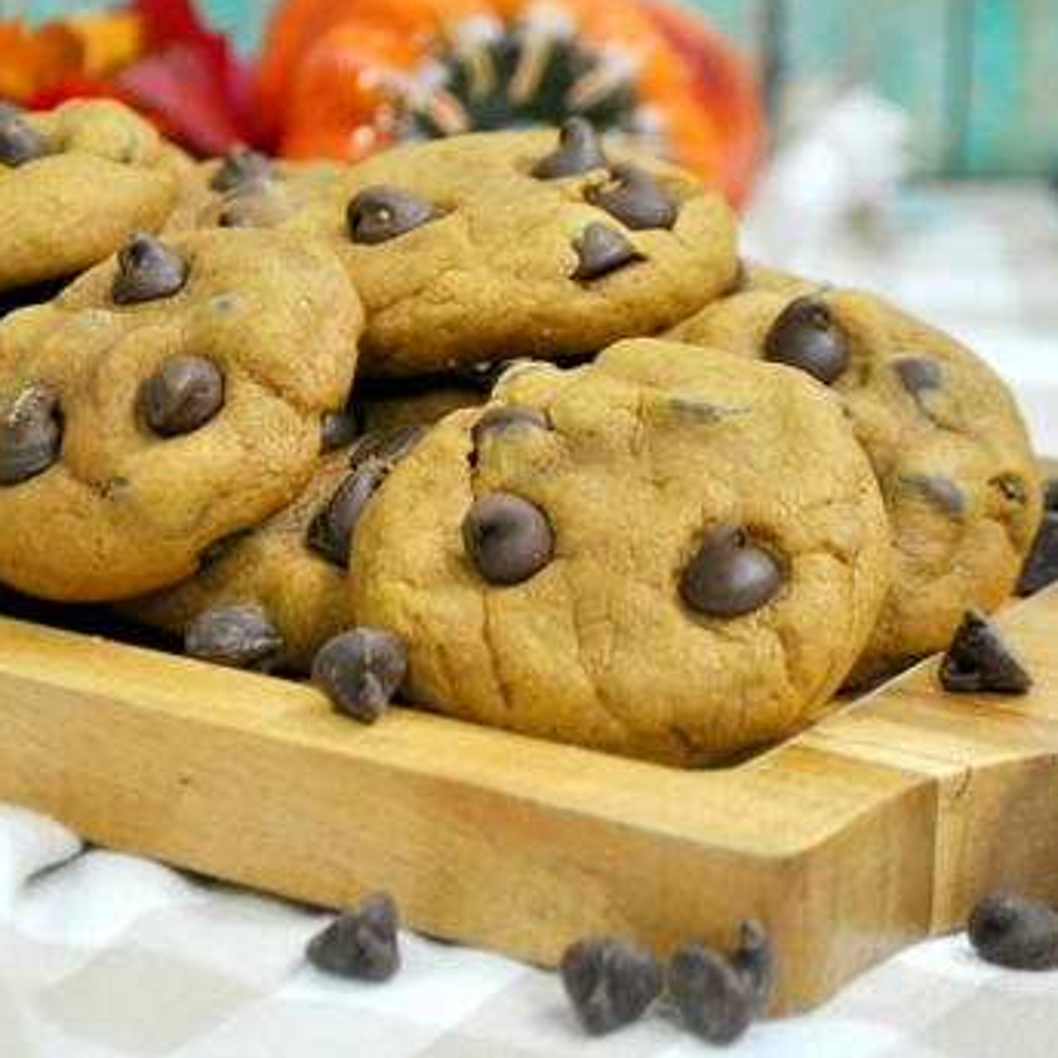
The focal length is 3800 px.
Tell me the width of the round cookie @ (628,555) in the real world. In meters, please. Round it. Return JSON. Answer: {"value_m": 0.06}
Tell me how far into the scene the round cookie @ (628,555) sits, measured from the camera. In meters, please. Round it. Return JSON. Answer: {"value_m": 0.43}
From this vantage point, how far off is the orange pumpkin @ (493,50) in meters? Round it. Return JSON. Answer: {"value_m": 0.71}
